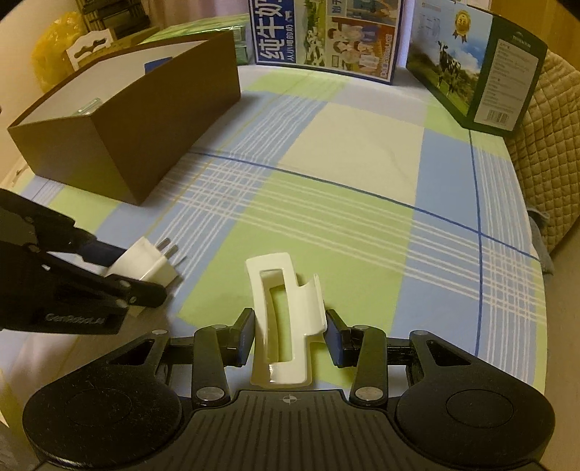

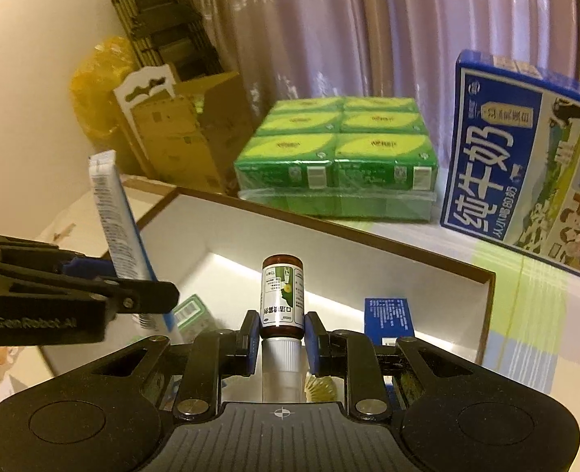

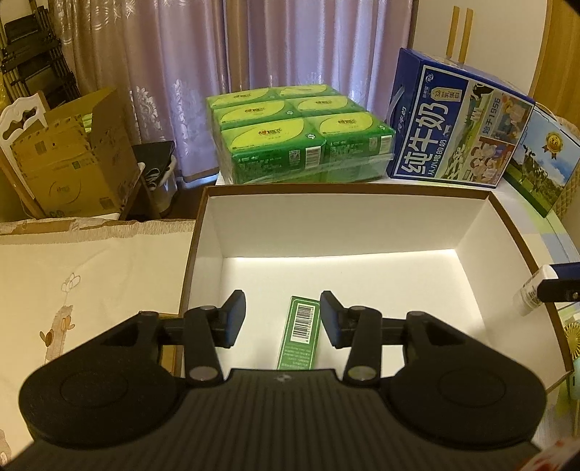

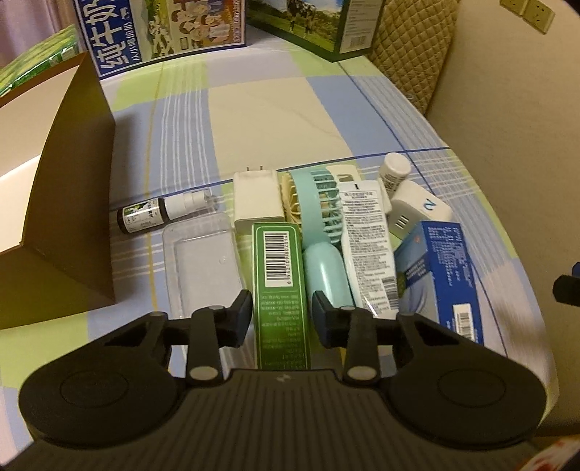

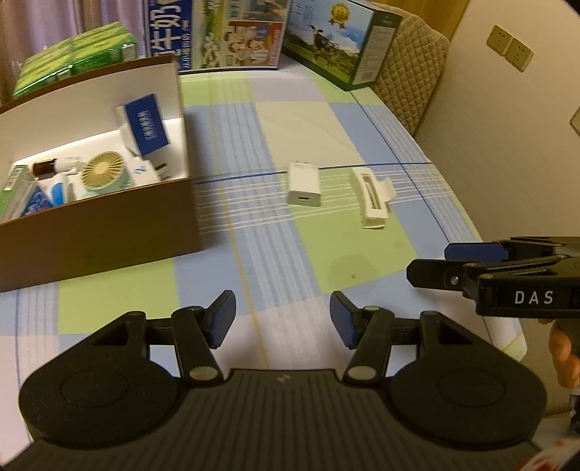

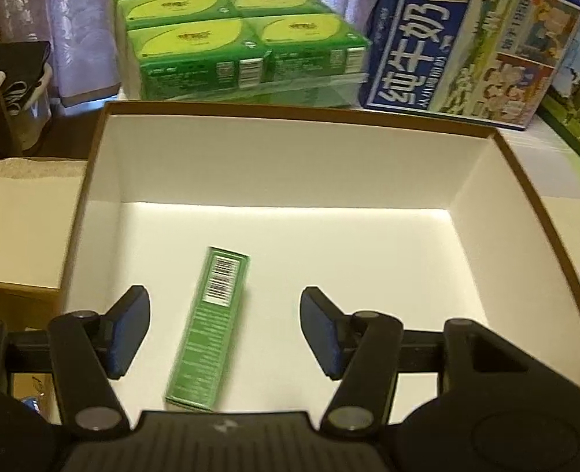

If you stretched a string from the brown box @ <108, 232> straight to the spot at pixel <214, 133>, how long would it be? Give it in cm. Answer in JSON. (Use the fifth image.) {"estimate_cm": 24.4}
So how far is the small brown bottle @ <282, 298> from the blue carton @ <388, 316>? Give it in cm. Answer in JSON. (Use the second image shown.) {"estimate_cm": 13.0}
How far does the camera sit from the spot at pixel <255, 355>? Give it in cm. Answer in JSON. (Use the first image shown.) {"estimate_cm": 13.7}
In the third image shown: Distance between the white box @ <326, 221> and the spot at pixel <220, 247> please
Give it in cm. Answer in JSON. {"estimate_cm": 12.9}
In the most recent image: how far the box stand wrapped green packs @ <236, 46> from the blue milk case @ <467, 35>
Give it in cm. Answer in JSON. {"estimate_cm": 28.6}
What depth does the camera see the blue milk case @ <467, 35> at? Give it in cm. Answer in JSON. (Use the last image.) {"estimate_cm": 45.7}
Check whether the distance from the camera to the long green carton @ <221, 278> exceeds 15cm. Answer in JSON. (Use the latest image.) {"estimate": true}
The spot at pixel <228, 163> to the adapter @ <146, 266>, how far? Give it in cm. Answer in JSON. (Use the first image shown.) {"estimate_cm": 15.5}
